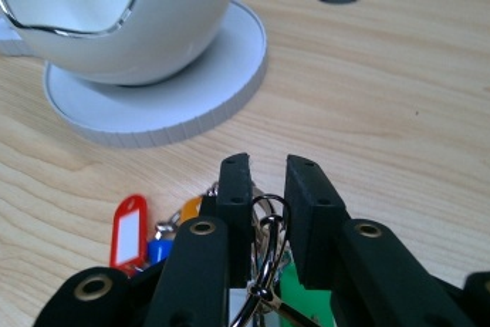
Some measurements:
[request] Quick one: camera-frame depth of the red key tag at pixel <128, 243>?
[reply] About 14.9 cm from the camera.
